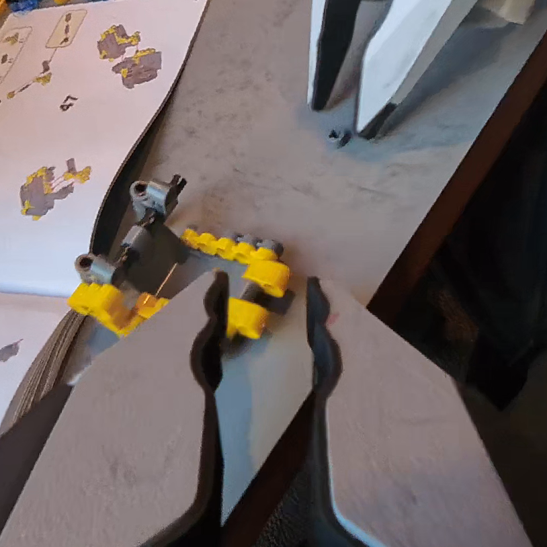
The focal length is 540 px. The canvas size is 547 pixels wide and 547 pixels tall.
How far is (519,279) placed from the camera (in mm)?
299

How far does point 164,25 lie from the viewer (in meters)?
0.280

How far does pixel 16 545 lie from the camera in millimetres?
64

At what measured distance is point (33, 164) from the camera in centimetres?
22.7

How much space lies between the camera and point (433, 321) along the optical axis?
20.29 inches

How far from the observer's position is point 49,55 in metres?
0.291

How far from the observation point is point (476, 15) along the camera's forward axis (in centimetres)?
19.0

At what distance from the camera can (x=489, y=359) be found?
12.38 inches
